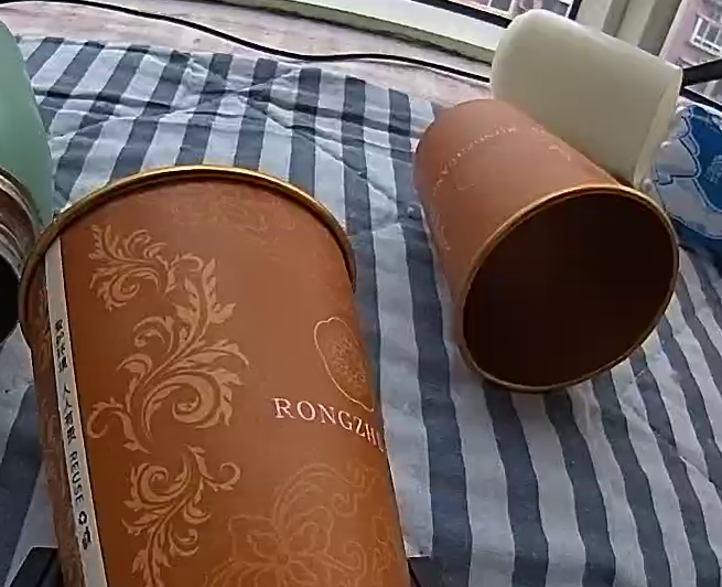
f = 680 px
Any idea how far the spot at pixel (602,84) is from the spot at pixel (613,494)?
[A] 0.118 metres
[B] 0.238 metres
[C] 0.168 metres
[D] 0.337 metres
[B] 0.238 metres
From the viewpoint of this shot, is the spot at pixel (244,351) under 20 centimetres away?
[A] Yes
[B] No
[A] Yes
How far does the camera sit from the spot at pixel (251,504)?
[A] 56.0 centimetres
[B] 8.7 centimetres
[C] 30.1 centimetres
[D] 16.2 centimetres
[B] 8.7 centimetres
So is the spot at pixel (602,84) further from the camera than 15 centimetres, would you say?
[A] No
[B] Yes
[B] Yes
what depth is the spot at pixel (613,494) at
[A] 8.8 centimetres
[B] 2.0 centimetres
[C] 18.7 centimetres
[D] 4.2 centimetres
[C] 18.7 centimetres
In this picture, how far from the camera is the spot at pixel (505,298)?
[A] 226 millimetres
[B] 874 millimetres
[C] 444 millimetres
[A] 226 millimetres
